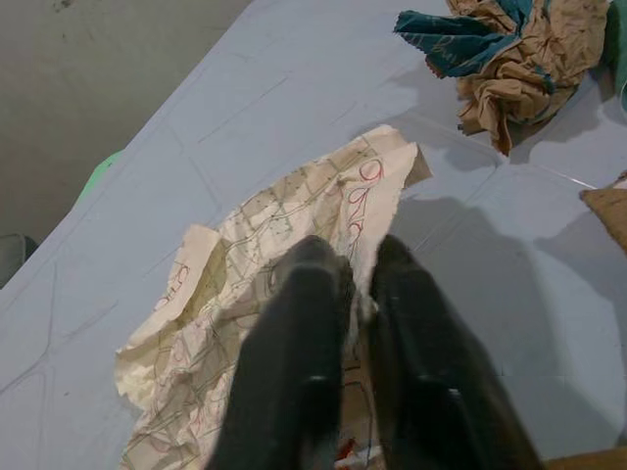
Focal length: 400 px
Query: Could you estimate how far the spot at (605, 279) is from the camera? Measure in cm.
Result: 12.1 centimeters from the camera.
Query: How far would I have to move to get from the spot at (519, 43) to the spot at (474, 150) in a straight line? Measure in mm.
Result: Around 45 millimeters, point to point.
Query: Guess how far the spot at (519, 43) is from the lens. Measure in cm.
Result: The camera is 16.1 centimeters from the spot at (519, 43).
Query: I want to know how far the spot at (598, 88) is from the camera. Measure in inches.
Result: Close to 7.0 inches.
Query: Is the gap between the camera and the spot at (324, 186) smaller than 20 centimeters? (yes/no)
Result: yes
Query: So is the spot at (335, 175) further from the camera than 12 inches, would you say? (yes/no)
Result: no
